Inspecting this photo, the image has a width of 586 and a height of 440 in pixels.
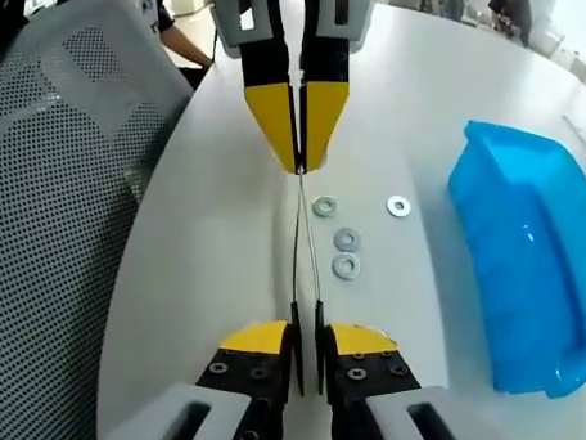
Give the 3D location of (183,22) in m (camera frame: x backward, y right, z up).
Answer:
(-2.620, -1.488, 2.500)

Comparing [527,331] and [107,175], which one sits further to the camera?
[107,175]

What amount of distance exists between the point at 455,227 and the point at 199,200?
0.170m

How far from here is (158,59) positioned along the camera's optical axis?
0.207 metres

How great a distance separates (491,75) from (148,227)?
0.496 meters

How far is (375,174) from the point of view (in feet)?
0.597

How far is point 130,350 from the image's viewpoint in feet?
0.382

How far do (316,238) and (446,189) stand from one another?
0.342 feet

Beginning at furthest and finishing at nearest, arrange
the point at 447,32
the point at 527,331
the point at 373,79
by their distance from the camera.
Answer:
the point at 447,32, the point at 373,79, the point at 527,331

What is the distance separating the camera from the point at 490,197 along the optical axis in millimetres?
123

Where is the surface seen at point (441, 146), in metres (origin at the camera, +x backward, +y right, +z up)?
(-0.200, 0.126, 0.062)

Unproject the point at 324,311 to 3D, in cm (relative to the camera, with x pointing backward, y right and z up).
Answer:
(-13.2, 1.5, -4.7)

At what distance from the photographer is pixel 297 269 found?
145mm

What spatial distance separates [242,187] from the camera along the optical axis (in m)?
0.177

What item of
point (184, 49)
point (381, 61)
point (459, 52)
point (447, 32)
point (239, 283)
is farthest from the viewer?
point (184, 49)

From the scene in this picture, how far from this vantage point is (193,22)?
2555 mm

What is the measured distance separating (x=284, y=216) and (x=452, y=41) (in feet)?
1.705

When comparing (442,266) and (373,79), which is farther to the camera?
(373,79)

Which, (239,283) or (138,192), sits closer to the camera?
(239,283)

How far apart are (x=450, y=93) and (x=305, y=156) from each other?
0.801ft

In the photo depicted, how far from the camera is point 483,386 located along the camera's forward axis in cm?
10.0

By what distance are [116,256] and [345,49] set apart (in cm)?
20.1

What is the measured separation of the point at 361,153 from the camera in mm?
193
